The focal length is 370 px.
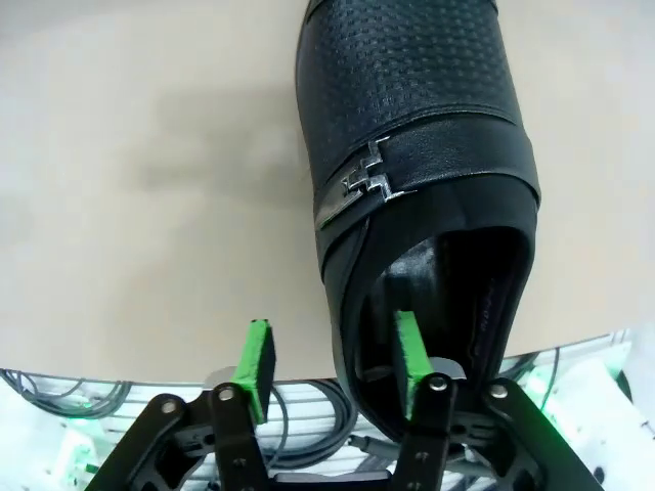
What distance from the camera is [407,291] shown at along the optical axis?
0.508 ft

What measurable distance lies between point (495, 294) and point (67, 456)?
0.527 meters

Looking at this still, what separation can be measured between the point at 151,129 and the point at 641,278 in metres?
0.388

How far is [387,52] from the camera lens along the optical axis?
4.81 inches

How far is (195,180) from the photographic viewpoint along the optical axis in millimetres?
179

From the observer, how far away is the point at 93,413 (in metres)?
0.373

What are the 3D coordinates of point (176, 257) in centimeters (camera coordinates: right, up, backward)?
(-8.3, -0.1, -19.2)

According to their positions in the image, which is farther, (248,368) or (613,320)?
(613,320)

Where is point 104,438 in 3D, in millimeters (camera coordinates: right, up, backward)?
(-308, -252, -401)

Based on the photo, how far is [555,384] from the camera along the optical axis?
455mm

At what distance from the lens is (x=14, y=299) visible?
0.606 feet

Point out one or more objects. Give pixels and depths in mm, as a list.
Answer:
- small silver buckle [363, 183]: 117 mm
- black shoe [409, 112]: 116 mm

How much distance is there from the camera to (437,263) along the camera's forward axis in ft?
0.503

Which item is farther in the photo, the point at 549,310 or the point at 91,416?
the point at 91,416

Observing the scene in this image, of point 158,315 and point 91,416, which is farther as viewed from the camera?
point 91,416

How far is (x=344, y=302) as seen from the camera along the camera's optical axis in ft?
0.402

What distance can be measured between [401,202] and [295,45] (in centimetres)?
10.7

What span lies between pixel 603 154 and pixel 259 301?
250 mm
